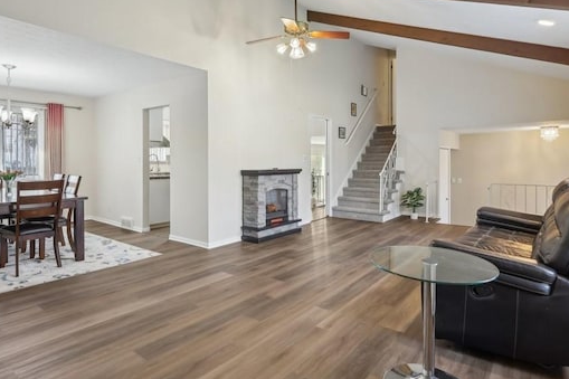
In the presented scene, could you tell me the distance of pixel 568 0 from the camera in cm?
297

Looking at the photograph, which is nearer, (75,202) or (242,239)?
(75,202)

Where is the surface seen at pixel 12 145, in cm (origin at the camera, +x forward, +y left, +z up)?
(633, 512, 83)

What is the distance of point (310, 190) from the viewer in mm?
7331

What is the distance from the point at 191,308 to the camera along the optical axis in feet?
10.2

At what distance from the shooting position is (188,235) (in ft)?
17.7

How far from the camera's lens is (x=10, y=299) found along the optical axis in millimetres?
3274

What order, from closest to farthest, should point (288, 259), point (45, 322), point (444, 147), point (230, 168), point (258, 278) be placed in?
point (45, 322)
point (258, 278)
point (288, 259)
point (230, 168)
point (444, 147)

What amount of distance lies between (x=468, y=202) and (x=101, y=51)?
9228 millimetres

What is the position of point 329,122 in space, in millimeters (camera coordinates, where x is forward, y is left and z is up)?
(7884, -1021, 1553)

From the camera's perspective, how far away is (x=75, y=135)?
7069mm

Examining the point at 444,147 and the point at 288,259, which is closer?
the point at 288,259

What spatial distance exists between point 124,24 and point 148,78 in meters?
1.60

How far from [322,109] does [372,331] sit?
5671 mm

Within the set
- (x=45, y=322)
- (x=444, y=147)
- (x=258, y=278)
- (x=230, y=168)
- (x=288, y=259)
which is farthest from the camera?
(x=444, y=147)

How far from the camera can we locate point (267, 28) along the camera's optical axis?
19.4 feet

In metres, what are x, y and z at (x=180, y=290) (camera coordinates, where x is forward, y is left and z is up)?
(3.54, 1.06, -1.02)

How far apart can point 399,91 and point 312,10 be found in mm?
2882

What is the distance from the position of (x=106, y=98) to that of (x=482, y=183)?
9307 mm

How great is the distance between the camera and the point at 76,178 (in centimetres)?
539

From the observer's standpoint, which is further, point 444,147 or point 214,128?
point 444,147

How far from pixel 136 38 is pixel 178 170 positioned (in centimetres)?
209

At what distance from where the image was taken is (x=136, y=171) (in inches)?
247
